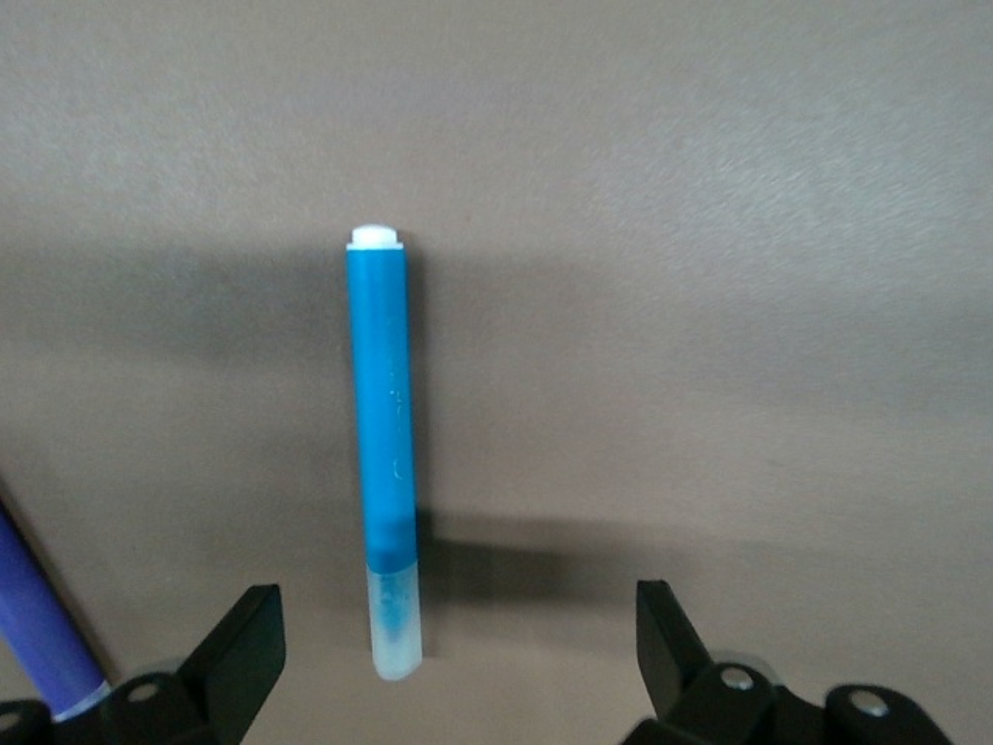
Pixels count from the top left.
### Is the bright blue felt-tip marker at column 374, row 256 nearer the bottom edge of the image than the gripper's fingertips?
no

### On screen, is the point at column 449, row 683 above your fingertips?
no

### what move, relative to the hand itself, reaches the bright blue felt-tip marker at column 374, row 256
2.2 centimetres to the left, 9.1 centimetres up and 0.3 centimetres forward

